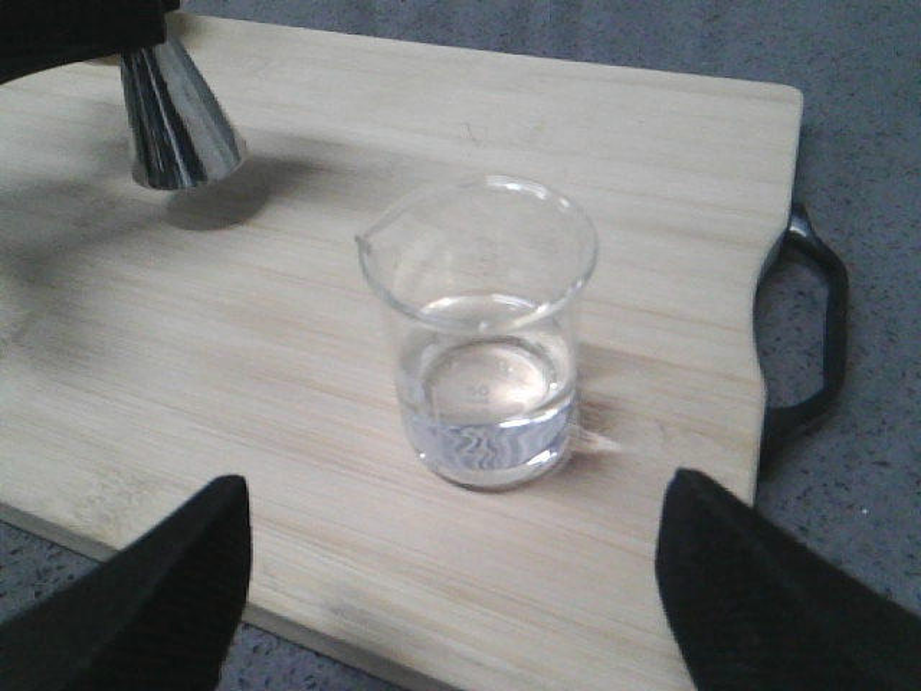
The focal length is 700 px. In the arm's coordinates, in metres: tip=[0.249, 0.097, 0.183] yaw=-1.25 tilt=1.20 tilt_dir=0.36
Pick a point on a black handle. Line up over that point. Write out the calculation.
Black handle: pixel (785, 421)
Going straight down, the gripper lands at: (493, 646)
Offset right in the image ≈ 0.081 m
Offset up in the image ≈ 0.056 m
Image right, in the arm's axes = (cos(yaw), sin(yaw)) = (cos(-1.25), sin(-1.25)) = (0.315, -0.949)
Image up, in the arm's axes = (-sin(yaw), cos(yaw)) = (0.949, 0.315)
Move = offset right × image right + offset up × image up = 0.081 × (0.315, -0.949) + 0.056 × (0.949, 0.315) = (0.079, -0.059) m
Target = tip + move = (0.249, 0.097) + (0.079, -0.059) = (0.328, 0.038) m
Distance to move = √(0.079² + (-0.059)²) = 0.099 m
Lined up before moving (within 0.02 m)? 0.099 ≥ 0.02, so no
